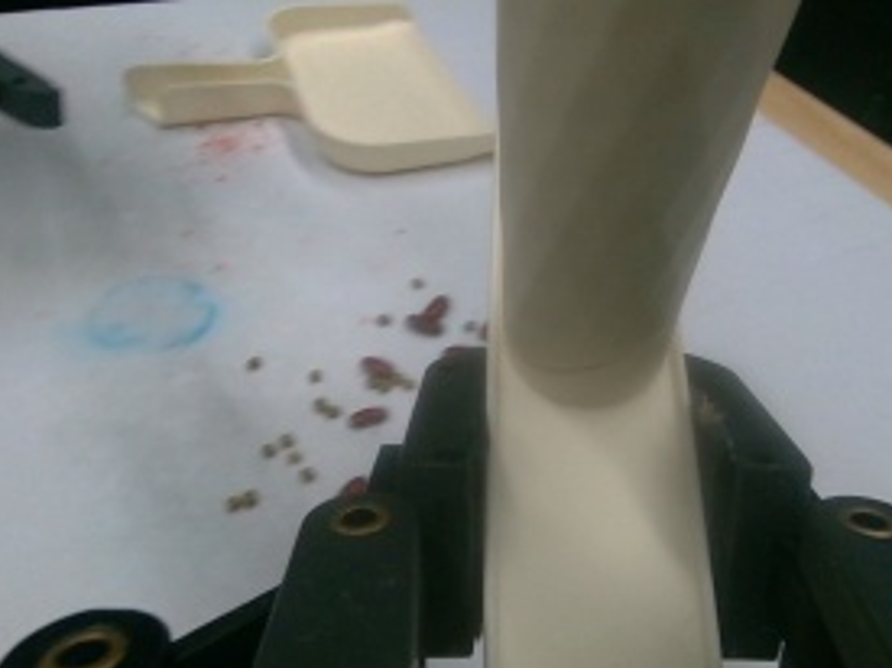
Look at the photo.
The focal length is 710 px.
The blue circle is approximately forty-eight millimetres in width.
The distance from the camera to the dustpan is four hundred twenty-six millimetres.
